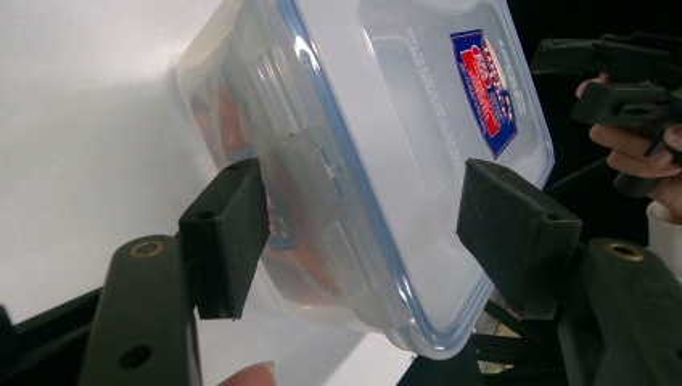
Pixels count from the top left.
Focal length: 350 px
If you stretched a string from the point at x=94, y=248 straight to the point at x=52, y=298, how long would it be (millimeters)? Looks like 15 mm.
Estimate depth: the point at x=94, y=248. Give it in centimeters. Its depth is about 10.0 cm.
